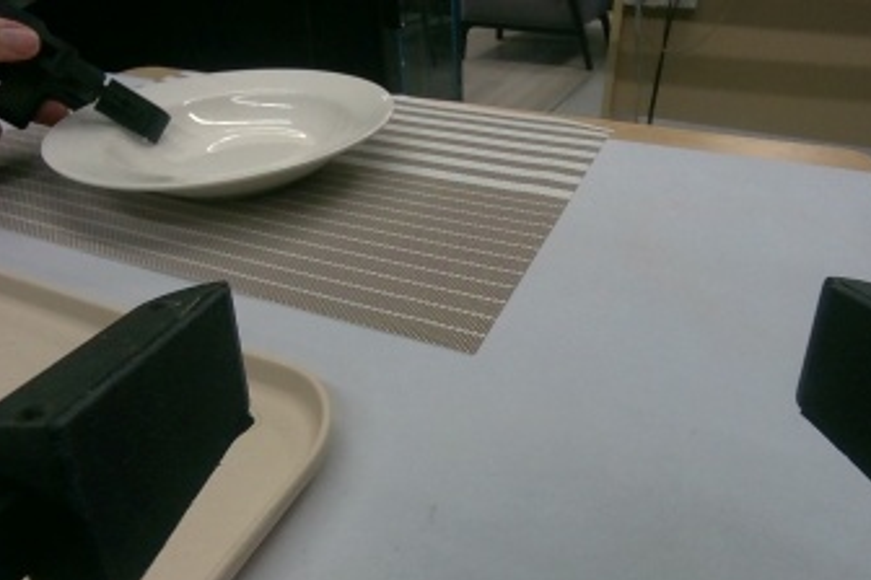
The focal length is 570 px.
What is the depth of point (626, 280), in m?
0.274
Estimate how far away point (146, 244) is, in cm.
30.8
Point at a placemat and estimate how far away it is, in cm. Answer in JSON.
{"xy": [392, 244], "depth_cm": 30.5}
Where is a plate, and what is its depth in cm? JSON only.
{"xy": [263, 122], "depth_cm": 42.6}
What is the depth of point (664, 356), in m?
0.231
